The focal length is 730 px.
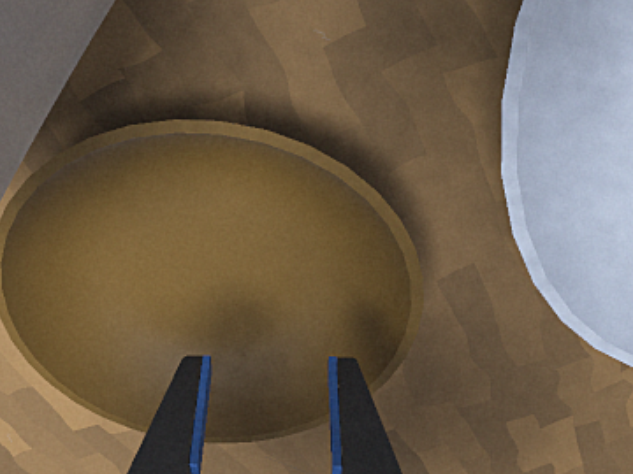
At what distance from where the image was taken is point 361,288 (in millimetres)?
189

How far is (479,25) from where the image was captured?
15.6 centimetres

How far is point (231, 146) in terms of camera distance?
161 mm

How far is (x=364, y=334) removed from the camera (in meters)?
0.193

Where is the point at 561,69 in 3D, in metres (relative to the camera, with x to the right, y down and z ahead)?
(0.052, -0.035, 0.145)

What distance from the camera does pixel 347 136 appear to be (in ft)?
0.565

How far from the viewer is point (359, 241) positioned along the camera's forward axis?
0.179 meters

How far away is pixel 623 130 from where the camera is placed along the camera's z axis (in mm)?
166

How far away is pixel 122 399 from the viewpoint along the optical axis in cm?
20.1
